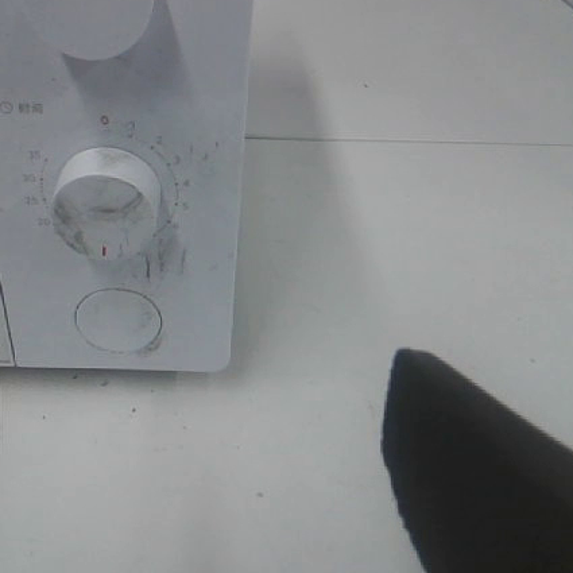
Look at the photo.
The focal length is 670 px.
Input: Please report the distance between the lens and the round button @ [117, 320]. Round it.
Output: 11in
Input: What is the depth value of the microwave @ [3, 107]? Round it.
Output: 9in
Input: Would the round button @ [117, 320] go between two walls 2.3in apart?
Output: Yes
